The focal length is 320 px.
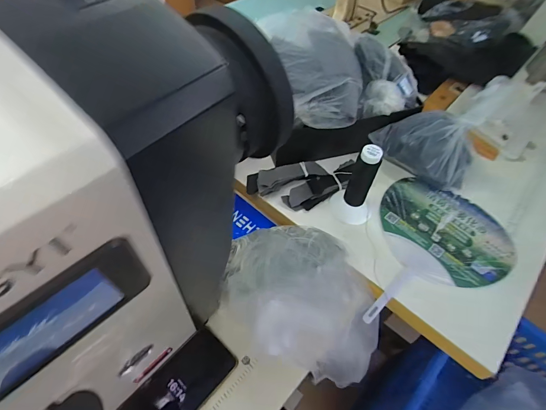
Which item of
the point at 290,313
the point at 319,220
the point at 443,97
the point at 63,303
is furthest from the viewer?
the point at 443,97

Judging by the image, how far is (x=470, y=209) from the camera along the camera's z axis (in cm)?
58.0

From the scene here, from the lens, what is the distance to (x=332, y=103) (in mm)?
521

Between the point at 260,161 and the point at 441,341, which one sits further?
the point at 260,161

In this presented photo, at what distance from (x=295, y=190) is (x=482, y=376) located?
1.274 ft

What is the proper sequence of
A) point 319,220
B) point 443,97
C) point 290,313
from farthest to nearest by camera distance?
point 443,97 → point 319,220 → point 290,313

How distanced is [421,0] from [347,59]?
0.76 m

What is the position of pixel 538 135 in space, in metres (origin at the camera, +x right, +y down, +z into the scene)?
(0.599, -0.157, 0.732)

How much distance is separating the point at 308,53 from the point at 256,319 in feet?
1.36

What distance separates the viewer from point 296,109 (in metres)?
0.53

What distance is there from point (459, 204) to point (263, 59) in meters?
0.52

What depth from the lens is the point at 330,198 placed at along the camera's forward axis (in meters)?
0.59

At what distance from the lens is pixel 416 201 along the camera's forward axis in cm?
59.1

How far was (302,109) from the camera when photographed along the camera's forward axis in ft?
1.72

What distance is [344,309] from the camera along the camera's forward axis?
467 millimetres

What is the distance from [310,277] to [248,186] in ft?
0.71

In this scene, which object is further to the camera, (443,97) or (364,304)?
(443,97)

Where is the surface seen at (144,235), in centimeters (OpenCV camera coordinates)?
(-7.3, 1.8, 18.6)

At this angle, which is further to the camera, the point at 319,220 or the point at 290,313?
the point at 319,220

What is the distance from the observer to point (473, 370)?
1.497 feet

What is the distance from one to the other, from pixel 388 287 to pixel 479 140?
42.6 centimetres

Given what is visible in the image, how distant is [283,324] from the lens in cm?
41.0

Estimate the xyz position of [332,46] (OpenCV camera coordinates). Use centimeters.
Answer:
(10.1, -26.6, 54.6)
